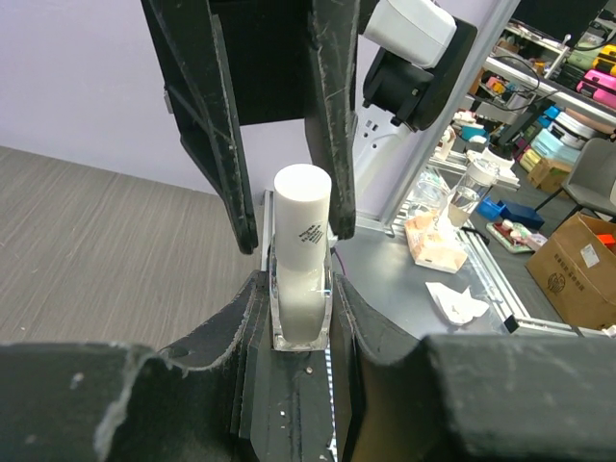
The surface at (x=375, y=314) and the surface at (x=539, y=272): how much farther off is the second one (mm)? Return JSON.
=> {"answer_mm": 2485}
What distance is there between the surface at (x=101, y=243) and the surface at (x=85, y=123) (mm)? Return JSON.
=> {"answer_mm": 273}
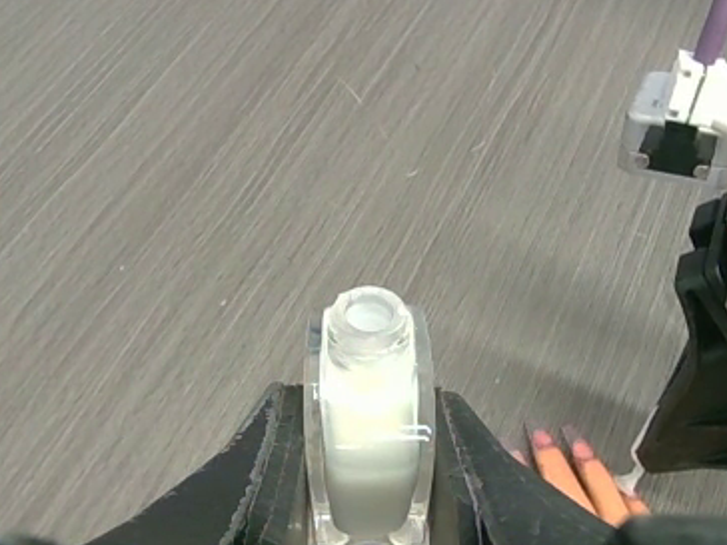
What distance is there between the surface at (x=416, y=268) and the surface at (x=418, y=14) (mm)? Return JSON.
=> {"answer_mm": 216}
